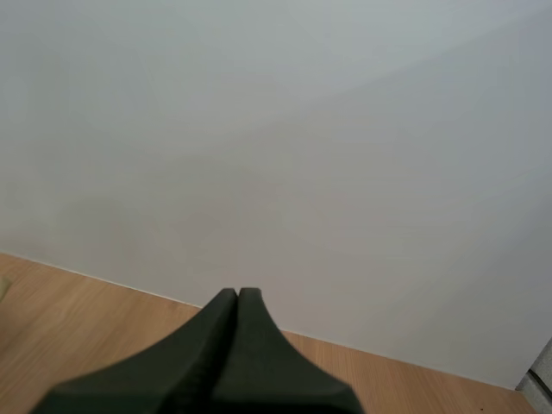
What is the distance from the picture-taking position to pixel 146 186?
0.431m

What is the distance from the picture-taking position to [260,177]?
414 mm

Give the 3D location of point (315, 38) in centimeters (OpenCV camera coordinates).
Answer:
(4.0, -18.4, 35.5)

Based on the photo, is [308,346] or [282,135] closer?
[282,135]

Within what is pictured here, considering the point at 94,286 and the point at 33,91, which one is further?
the point at 94,286

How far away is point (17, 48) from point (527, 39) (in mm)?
559

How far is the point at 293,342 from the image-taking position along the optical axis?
0.475m

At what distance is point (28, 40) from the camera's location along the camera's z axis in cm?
37.7

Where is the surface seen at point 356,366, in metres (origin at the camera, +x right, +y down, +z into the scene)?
(0.110, 0.219, 0.465)

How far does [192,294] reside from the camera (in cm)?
48.5

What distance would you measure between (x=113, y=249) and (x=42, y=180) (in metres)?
0.128

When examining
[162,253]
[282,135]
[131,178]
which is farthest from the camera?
[162,253]

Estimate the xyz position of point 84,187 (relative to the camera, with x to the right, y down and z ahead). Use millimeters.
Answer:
(-256, -30, 438)

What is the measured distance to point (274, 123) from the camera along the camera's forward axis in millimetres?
390

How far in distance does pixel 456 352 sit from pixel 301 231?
30.1 centimetres

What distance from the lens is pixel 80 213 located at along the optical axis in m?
0.453

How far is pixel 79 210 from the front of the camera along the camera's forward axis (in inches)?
17.74

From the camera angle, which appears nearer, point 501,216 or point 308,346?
point 501,216

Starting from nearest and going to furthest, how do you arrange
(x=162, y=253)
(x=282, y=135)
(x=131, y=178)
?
1. (x=282, y=135)
2. (x=131, y=178)
3. (x=162, y=253)

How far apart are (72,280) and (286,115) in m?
0.377

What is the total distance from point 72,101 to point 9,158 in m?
0.127

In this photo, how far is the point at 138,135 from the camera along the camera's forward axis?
407mm

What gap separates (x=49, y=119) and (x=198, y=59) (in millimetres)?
206
